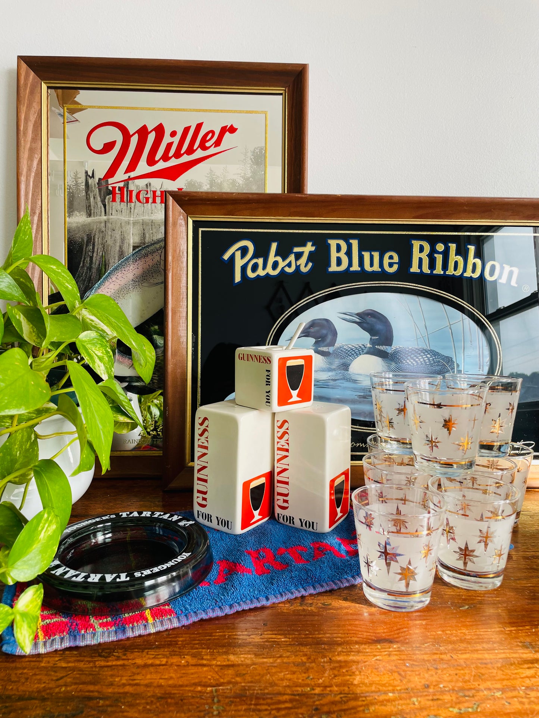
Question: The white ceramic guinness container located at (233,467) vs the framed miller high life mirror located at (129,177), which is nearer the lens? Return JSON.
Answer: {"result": "white ceramic guinness container"}

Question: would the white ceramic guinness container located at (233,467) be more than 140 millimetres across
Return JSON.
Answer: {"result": false}

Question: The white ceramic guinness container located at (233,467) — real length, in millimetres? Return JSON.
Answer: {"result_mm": 112}

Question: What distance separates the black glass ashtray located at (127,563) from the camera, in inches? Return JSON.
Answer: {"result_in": 18.7}

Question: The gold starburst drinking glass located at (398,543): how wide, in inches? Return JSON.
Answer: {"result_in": 2.2}

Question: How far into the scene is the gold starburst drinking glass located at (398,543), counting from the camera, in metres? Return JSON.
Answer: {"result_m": 0.434}

